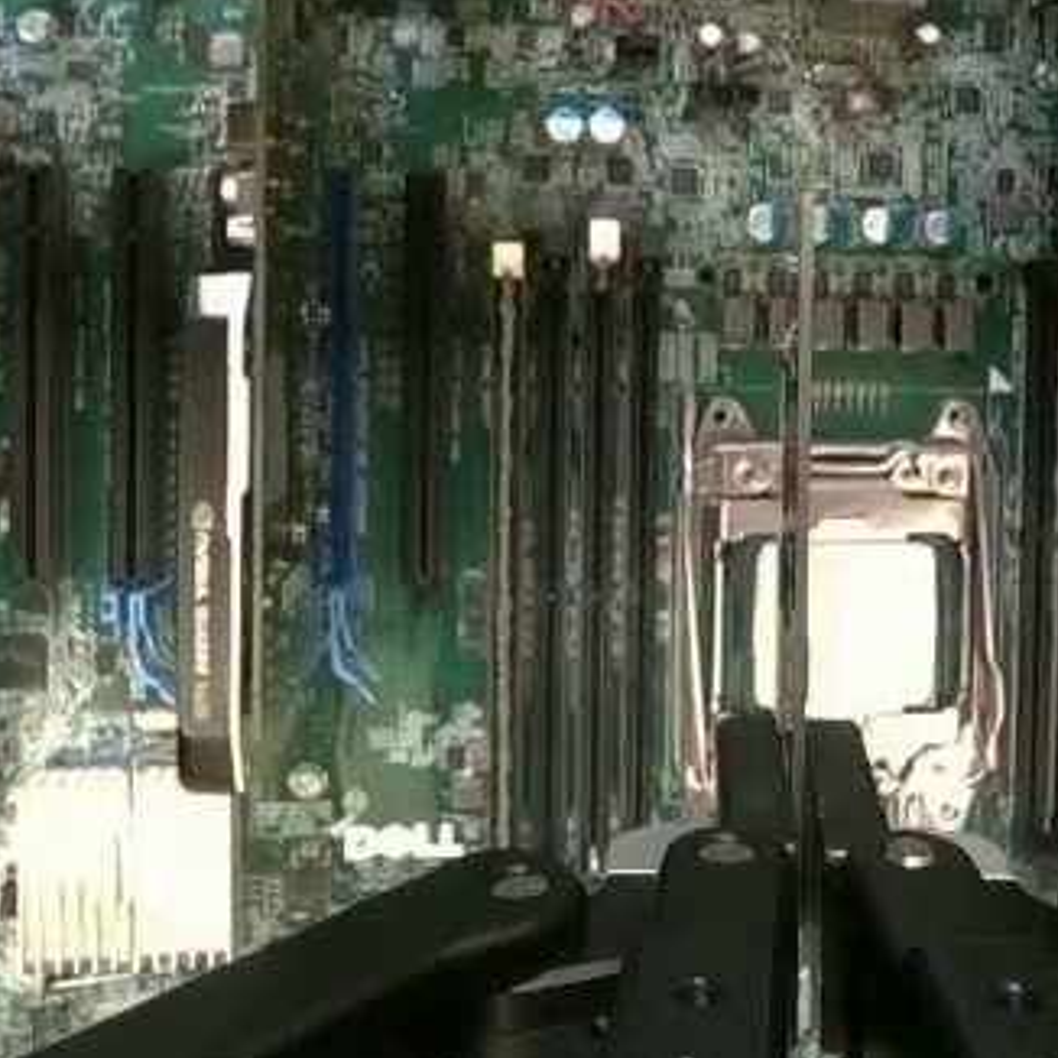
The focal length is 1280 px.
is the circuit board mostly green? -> yes, the circuit board is mostly green.
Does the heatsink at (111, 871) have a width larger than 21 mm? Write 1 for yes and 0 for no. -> 1
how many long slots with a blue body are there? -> there is one long blue slot.
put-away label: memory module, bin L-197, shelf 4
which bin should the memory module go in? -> it should go in bin L-197.
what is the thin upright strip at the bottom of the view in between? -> it's in between the black gripper fingers.
